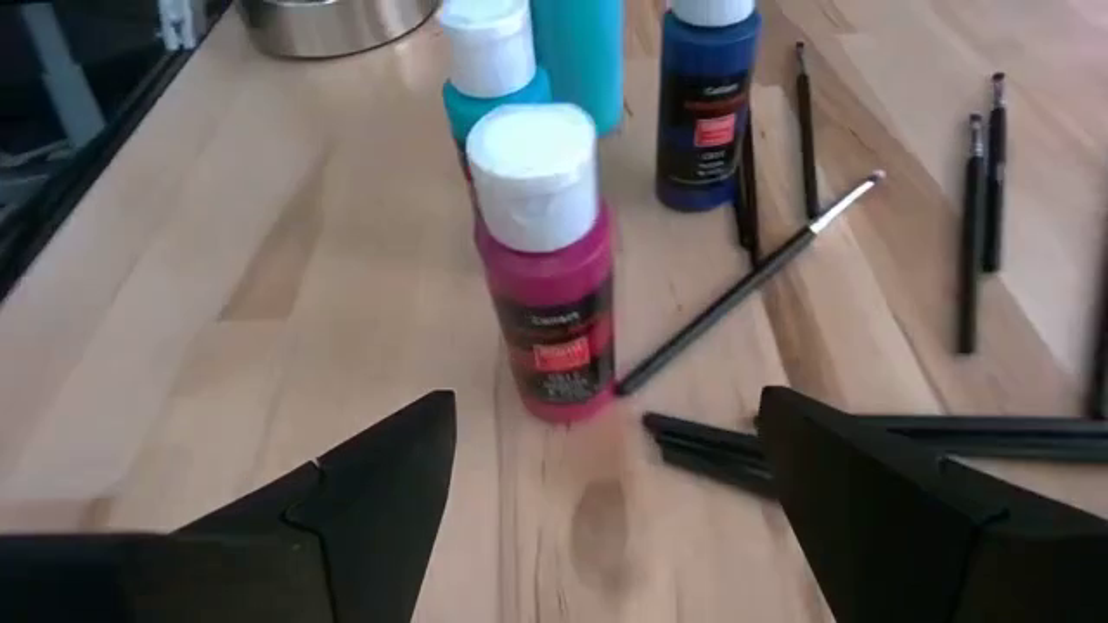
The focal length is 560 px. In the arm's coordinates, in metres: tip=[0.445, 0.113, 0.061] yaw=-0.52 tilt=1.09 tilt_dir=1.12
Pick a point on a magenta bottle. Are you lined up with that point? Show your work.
Magenta bottle: at (544, 227)
Spot straight below the gripper: (634, 534)
Error right in the image ≈ -0.013 m
Error up in the image ≈ 0.035 m
Image right, in the arm's axes = (cos(yaw), sin(yaw)) = (cos(-0.52), sin(-0.52)) = (0.868, -0.497)
Image up, in the arm's axes = (-sin(yaw), cos(yaw)) = (0.497, 0.868)
Move = error right × image right + error up × image up = -0.013 × (0.868, -0.497) + 0.035 × (0.497, 0.868) = (0.006, 0.037) m
Target = tip + move = (0.445, 0.113) + (0.006, 0.037) = (0.451, 0.150) m
Distance to move = √(0.006² + 0.037²) = 0.037 m
Lined up (within 0.02 m)? 0.037 ≥ 0.02, so no
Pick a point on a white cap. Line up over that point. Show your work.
White cap: at (532, 139)
Spot straight below the gripper: (634, 534)
Error right in the image ≈ -0.012 m
Error up in the image ≈ 0.044 m
Image right, in the arm's axes = (cos(yaw), sin(yaw)) = (cos(-0.52), sin(-0.52)) = (0.868, -0.497)
Image up, in the arm's axes = (-sin(yaw), cos(yaw)) = (0.497, 0.868)
Move = error right × image right + error up × image up = -0.012 × (0.868, -0.497) + 0.044 × (0.497, 0.868) = (0.011, 0.044) m
Target = tip + move = (0.445, 0.113) + (0.011, 0.044) = (0.456, 0.157) m
Distance to move = √(0.011² + 0.044²) = 0.045 m
Lined up before moving (within 0.02 m)? 0.045 ≥ 0.02, so no
